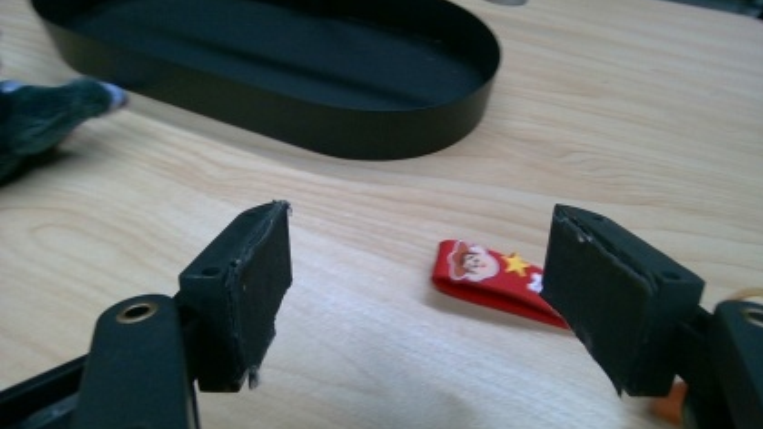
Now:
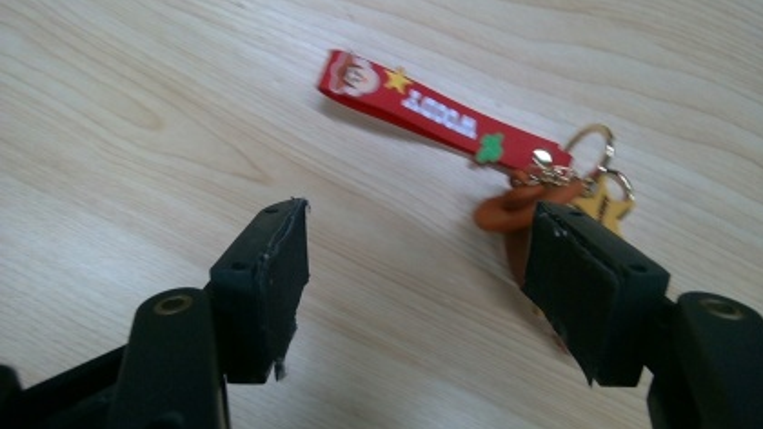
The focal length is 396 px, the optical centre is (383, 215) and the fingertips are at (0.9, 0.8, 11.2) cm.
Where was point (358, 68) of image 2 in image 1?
[475, 254]
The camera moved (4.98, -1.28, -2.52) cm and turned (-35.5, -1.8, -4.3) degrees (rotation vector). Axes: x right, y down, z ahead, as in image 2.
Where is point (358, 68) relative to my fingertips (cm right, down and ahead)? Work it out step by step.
Same point in image 1: (475, 254)
Lens distortion: small
With the camera's turn undone = (475, 254) rotated by (35.5, 1.8, 4.3) degrees = (509, -4)
Parallax in x = 509 − 358 = 151 px
Pixels from centre = 509 − 383 = 126 px
Depth = (focal length × move right − pixels from centre × move ahead) / parallax = (396 × 4.98 − 126 × (-2.52)) / 151 = (1972.08 − (-317.52)) / 151 = 2289.6 / 151 = 15.2 cm
Right of the camera = (x − centre x) × depth / focal length = (358 − 383) × 15.2 / 396 = -1.0 cm
Down from the camera = (y − centre y) × depth / focal length = (68 − 215) × 15.2 / 396 = -5.6 cm
Offset = (right, down, depth) − fingertips = (-1.0, -5.6, 15.2) − (0.9, 0.8, 11.2) = (-1.9, -6.4, 4.0) cm
If I closed now, would that point be between the fingertips? no
